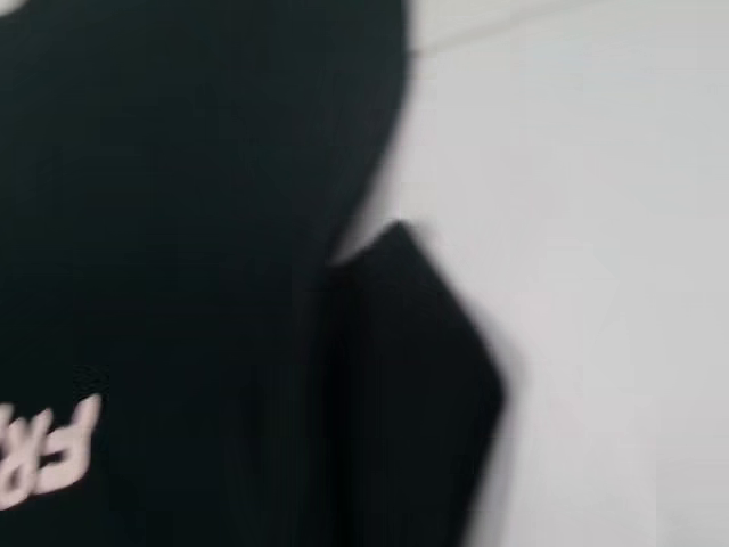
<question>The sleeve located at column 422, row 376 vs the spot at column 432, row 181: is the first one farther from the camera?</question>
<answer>No.</answer>
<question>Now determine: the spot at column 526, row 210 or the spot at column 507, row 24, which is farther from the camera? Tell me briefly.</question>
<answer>The spot at column 507, row 24, it's more distant.</answer>
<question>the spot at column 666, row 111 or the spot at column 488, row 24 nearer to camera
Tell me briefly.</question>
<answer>It's the spot at column 666, row 111.</answer>
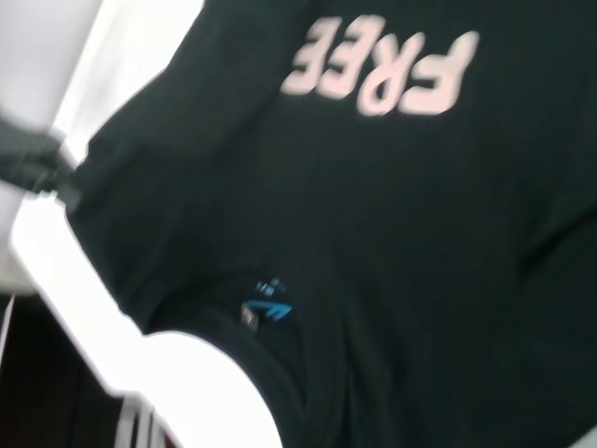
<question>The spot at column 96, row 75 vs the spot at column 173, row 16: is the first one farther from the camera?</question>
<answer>Yes.</answer>
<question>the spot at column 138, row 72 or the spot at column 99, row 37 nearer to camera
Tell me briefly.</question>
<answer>It's the spot at column 138, row 72.</answer>
